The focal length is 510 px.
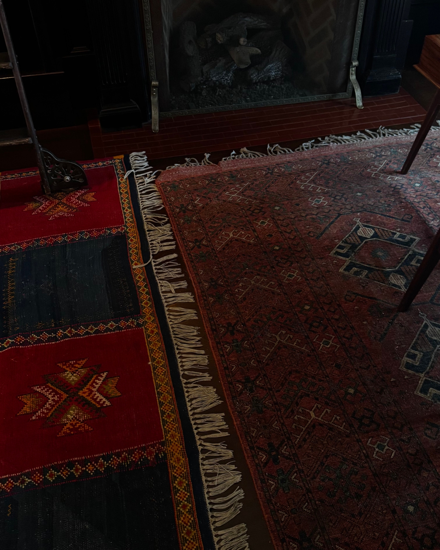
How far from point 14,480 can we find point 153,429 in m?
0.44

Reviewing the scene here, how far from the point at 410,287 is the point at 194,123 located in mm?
1857

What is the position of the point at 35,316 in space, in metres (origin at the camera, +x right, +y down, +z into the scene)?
(-0.74, 0.17, 2.06)

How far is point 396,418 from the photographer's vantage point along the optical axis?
1.70 m

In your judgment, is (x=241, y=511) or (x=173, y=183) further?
(x=173, y=183)

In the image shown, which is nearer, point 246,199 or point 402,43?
point 246,199

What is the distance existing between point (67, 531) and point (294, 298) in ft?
3.81

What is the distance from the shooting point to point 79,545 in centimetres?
144

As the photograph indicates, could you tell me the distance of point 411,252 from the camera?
2283mm

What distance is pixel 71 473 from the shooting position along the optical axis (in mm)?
1593

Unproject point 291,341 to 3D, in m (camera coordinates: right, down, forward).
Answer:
(0.27, 0.25, 1.94)

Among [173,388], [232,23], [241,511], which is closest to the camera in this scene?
[241,511]

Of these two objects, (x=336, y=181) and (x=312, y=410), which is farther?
(x=336, y=181)

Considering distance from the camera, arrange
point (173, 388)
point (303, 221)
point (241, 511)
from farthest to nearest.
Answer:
point (303, 221), point (173, 388), point (241, 511)

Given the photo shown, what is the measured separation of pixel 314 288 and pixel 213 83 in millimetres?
1844

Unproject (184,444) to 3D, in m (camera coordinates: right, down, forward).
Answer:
(-0.11, 0.55, 1.67)

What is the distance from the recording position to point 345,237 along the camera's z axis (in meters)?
2.37

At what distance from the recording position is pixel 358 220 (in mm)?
2461

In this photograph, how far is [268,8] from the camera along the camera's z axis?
3244mm

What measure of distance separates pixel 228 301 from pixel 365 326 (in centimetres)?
55

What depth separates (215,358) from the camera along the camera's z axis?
6.23 ft

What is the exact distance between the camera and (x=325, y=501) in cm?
151

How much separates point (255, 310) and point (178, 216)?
28.6 inches
